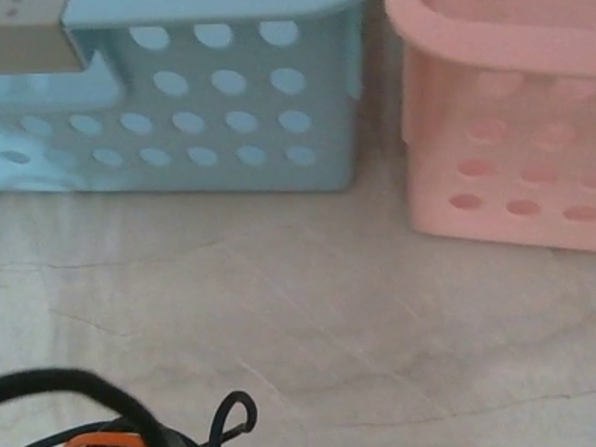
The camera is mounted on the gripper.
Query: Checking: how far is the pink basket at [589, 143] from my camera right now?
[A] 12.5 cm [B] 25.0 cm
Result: A
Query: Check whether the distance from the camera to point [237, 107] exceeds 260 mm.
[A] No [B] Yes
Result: A
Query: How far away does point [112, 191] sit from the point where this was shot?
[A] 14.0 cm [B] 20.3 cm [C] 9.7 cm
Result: B
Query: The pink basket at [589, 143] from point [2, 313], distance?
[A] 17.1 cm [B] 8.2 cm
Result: A
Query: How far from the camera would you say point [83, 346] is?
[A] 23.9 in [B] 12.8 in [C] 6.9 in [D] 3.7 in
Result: C
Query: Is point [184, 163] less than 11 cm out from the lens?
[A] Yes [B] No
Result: B
